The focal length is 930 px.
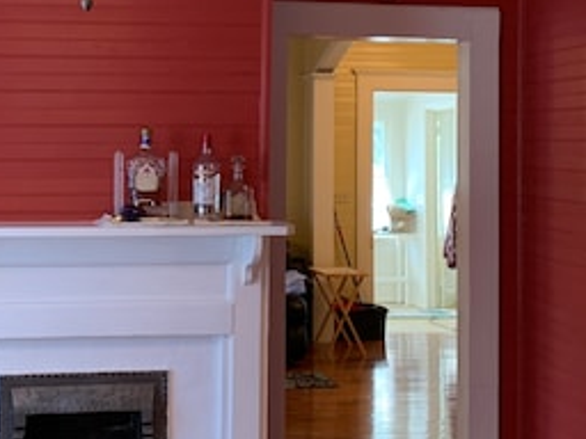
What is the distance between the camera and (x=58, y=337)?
3294 mm

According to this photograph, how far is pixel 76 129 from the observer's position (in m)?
3.40

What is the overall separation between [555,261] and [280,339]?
1.26 meters

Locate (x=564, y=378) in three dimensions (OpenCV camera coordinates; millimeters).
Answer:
(1140, 662, 4175)

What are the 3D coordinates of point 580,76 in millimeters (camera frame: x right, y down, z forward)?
(1188, -604, 3957)

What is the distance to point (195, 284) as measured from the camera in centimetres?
340

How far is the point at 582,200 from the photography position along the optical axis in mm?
3980

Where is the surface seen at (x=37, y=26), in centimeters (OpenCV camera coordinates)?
(-95, -72, 334)

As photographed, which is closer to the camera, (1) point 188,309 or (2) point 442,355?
(1) point 188,309

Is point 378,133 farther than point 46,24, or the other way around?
point 378,133

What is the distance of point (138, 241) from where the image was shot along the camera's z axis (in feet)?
10.9

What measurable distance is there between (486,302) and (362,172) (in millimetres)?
4342

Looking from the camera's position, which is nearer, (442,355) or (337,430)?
(337,430)

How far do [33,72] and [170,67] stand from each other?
1.68 ft

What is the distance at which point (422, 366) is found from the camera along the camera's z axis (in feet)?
23.8

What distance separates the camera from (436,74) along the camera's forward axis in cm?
877

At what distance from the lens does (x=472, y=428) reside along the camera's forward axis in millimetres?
4504

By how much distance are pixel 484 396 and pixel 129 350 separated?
6.11 ft

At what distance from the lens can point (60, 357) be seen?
3.33 metres

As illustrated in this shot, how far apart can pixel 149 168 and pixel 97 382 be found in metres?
0.79

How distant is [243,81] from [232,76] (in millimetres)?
47

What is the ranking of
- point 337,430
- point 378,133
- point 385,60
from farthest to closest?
1. point 378,133
2. point 385,60
3. point 337,430

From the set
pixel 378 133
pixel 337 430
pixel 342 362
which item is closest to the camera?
pixel 337 430
